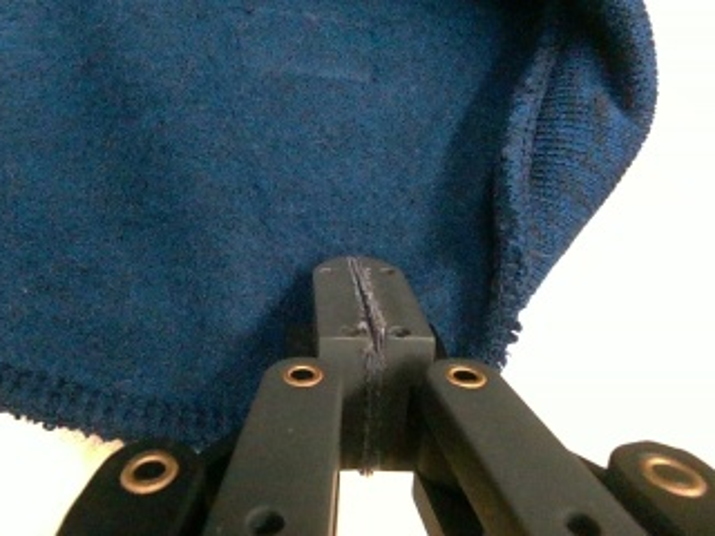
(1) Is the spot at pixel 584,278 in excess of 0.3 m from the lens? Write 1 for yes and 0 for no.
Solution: 0
